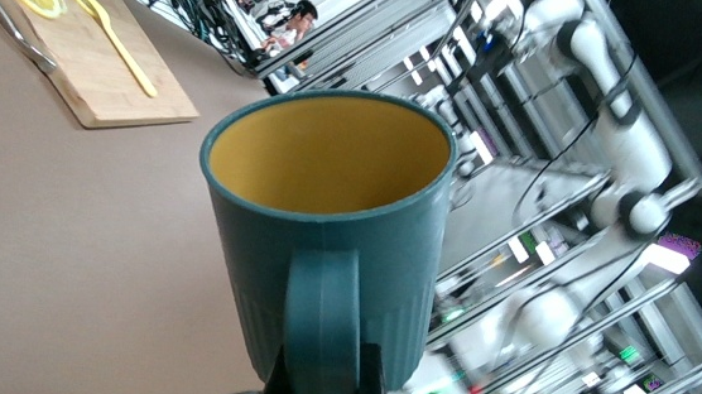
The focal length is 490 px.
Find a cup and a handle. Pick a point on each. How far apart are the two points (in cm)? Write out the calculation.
Cup: at (328, 181), depth ≈ 19.1 cm
Handle: at (321, 331), depth ≈ 11.3 cm
Offset across the image ≈ 3.6 cm
Depth offset = 19.1 − 11.3 = 7.8 cm
Distance = √(offset across the image² + depth offset²) = √(3.6² + 7.8²) = 8.6 cm
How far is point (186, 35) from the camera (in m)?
1.087
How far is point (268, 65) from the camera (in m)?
1.687
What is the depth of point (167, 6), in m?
1.088
